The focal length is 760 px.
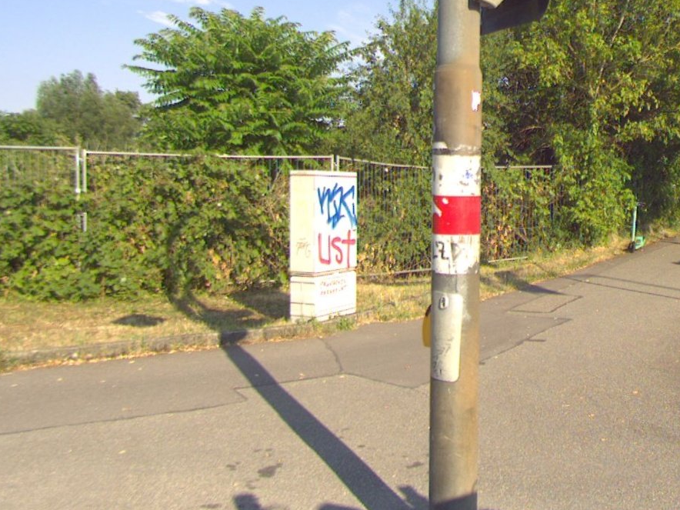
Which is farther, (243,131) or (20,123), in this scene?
(20,123)

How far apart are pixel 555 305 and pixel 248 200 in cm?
463

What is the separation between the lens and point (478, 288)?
33.5 ft

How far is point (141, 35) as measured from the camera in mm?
12058

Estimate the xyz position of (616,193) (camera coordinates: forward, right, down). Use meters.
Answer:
(17.61, 6.66, -1.40)

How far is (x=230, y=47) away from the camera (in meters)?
12.7

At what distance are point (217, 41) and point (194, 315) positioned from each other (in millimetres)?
6377

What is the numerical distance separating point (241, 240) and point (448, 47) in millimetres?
4748

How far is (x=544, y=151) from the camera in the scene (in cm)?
1970

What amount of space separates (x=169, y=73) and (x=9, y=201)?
346 centimetres

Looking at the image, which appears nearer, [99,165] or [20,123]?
[99,165]

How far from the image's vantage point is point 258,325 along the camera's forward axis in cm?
747

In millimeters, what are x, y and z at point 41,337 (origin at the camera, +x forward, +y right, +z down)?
(7504, -2614, 689)

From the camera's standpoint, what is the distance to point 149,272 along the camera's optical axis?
426 inches

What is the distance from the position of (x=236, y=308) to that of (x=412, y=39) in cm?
592

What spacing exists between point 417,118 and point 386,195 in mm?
1587

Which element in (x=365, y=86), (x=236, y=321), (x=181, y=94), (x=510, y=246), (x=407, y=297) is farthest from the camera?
(x=510, y=246)

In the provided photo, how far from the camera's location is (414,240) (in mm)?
13330

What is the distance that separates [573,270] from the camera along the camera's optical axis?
1278 centimetres

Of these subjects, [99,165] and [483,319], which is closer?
[483,319]

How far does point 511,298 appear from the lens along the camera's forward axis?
9856 millimetres

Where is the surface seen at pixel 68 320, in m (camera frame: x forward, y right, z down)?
(8.72, -2.78, 0.64)

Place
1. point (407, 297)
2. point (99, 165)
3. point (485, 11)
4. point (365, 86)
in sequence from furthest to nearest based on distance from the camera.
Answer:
point (365, 86) → point (99, 165) → point (407, 297) → point (485, 11)
